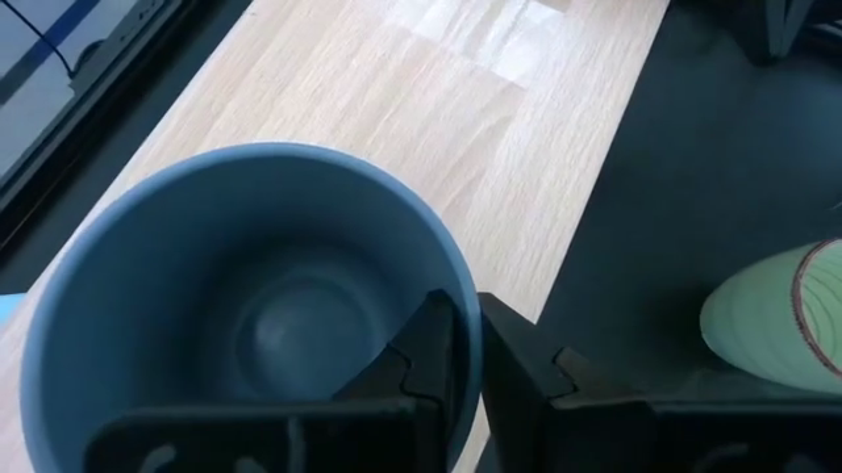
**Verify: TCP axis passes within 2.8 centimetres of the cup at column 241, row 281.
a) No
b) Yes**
a)

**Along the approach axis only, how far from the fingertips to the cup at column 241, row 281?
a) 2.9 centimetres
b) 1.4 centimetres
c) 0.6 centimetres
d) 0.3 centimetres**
a)

